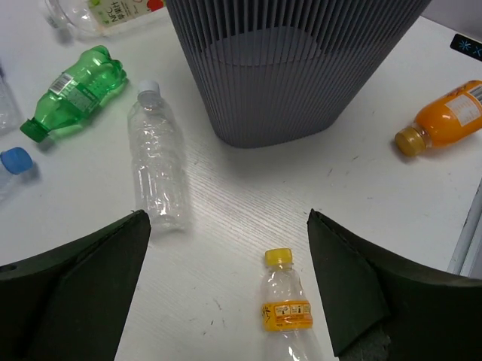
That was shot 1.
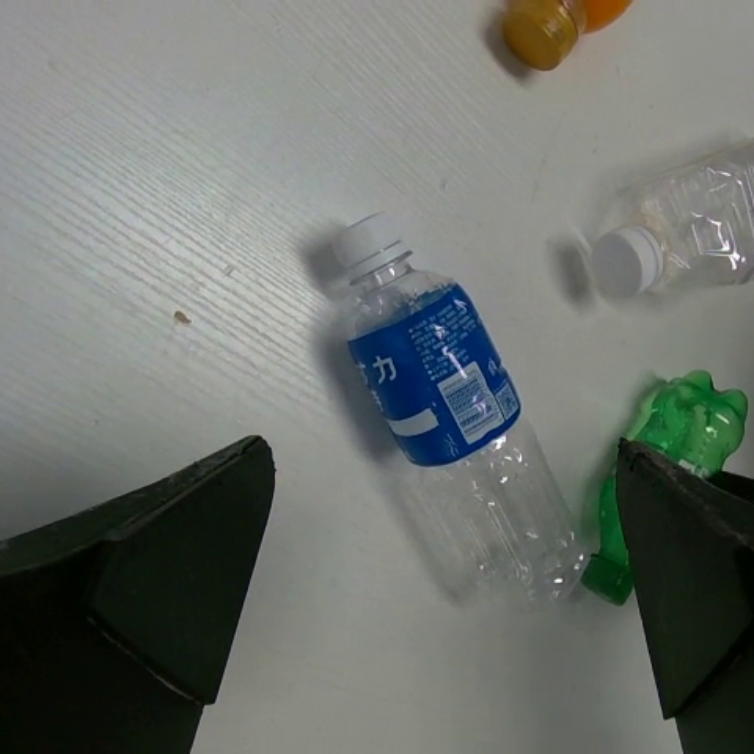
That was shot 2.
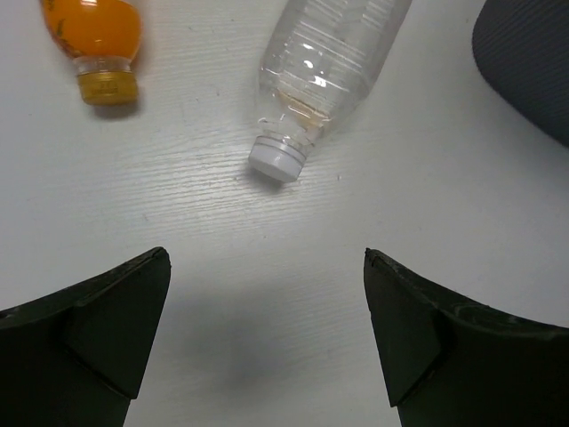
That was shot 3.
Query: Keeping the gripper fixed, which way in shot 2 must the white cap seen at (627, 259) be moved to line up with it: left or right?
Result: left
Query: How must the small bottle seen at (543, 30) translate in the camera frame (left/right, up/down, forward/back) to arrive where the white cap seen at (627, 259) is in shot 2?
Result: 1.9 inches to the right, then 4.7 inches down, then 0.9 inches forward
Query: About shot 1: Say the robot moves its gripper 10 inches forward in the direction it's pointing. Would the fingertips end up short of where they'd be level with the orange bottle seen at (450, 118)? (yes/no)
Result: no
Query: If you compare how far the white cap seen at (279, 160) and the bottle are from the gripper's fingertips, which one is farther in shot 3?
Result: the bottle
